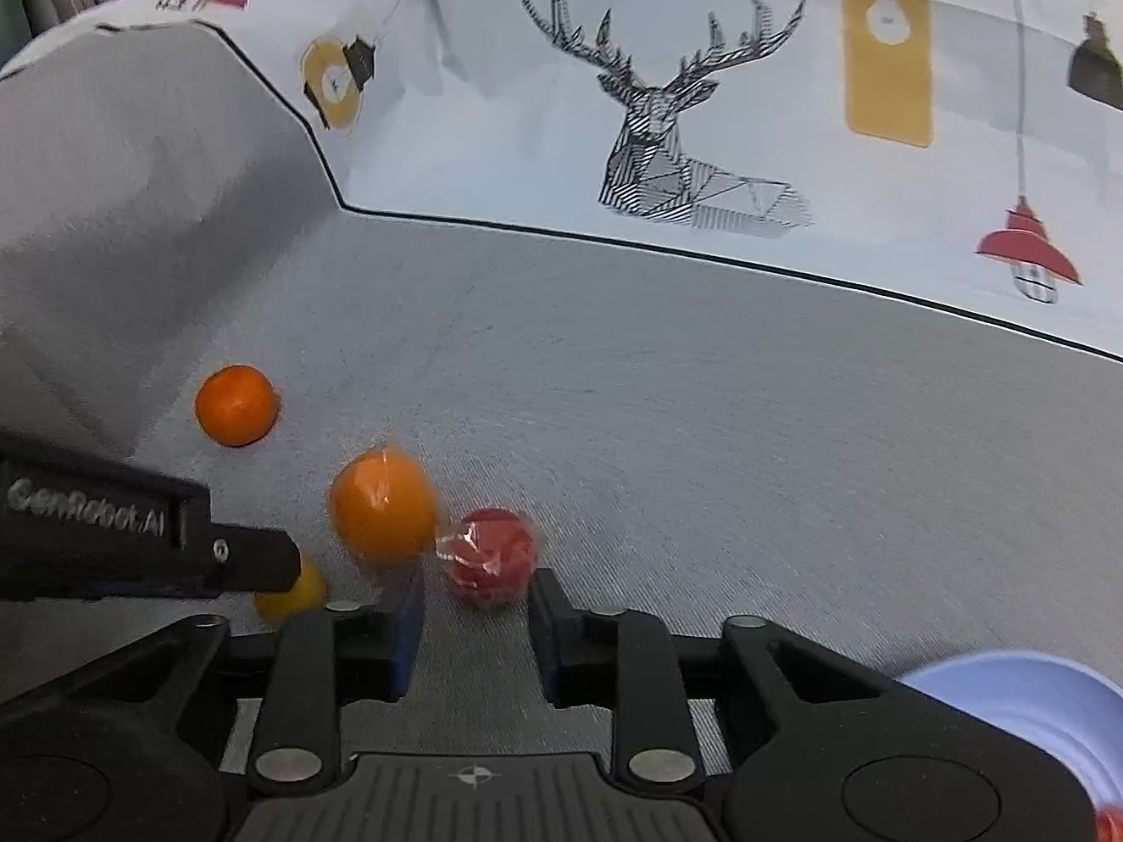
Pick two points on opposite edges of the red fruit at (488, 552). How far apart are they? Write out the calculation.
Actual size ≈ 3.3 cm
Endpoints: (465, 601), (509, 510)
Size in pixels = √((509 − 465)² + (601 − 510)²) = 101 px
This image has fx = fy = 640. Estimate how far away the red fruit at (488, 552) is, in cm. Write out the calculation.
Depth = focal length × actual size ÷ size in pixels = 640 × 3.3 ÷ 101 = 20.9 cm
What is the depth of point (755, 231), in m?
0.32
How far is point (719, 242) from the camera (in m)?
0.32
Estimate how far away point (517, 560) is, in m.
0.20
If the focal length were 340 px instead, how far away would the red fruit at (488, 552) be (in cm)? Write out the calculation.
Depth = focal length × actual size ÷ size in pixels = 340 × 3.3 ÷ 101 = 11.1 cm
